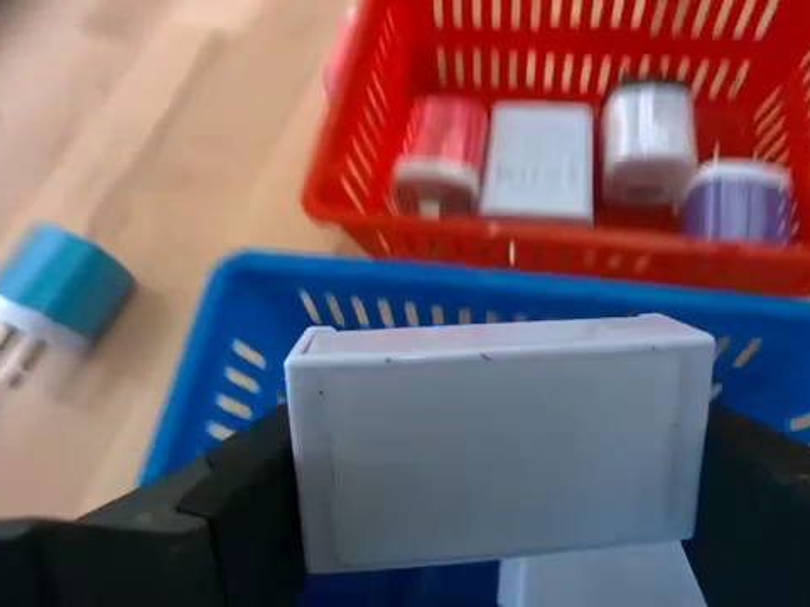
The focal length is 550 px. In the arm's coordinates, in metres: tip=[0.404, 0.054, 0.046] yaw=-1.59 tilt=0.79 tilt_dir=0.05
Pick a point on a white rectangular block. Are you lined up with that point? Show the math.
White rectangular block: pixel (500, 440)
Spot straight below the gripper: (494, 403)
Error right in the picture ≈ 0.000 m
Error up in the picture ≈ -0.013 m
Picture right, in the arm's axes = (cos(yaw), sin(yaw)) = (cos(-1.59), sin(-1.59)) = (-0.019, -1.000)
Picture up, in the arm's axes = (-sin(yaw), cos(yaw)) = (1.000, -0.019)
Move = error right × picture right + error up × picture up = 0.000 × (-0.019, -1.000) + (-0.013) × (1.000, -0.019) = (-0.013, 0.000) m
New position = tip + move = (0.404, 0.054) + (-0.013, 0.000) = (0.391, 0.054) m
Length of the move = √((-0.013)² + 0.000²) = 0.013 m
Lined up (within 0.02 m)? 0.013 < 0.02, so yes
